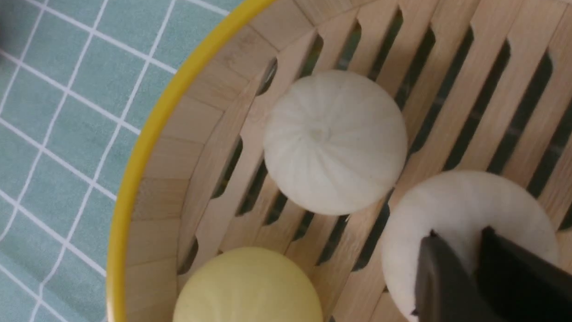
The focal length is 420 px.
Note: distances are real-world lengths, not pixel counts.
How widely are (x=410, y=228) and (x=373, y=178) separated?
21 millimetres

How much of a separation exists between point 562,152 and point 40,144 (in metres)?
0.29

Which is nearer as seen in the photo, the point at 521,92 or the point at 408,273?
the point at 408,273

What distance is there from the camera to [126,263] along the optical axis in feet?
0.54

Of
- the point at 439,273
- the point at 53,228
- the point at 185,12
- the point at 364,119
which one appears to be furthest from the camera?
the point at 53,228

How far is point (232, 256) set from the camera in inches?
6.22

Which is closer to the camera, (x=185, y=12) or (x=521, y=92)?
(x=521, y=92)

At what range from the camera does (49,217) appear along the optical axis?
0.898ft

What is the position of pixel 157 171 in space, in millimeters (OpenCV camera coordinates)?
(-51, 4, 170)

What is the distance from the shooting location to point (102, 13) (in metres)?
0.27

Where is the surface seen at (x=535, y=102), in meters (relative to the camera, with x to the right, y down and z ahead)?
(0.090, -0.021, 0.150)

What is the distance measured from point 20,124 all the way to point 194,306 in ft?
0.72

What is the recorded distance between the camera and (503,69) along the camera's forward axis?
155mm

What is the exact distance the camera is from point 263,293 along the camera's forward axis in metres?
0.15

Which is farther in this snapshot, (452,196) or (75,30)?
(75,30)

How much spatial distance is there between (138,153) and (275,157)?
0.178 ft

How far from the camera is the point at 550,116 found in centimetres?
14.7

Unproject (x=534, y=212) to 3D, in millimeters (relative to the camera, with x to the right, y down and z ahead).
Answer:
(71, 15, 118)

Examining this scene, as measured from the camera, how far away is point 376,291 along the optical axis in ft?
0.54

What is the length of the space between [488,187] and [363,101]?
47mm

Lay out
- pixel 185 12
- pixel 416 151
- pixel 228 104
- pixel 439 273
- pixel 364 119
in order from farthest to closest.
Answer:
pixel 185 12 > pixel 228 104 > pixel 416 151 > pixel 364 119 > pixel 439 273

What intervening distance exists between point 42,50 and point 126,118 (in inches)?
3.58

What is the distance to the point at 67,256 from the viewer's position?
0.27 metres
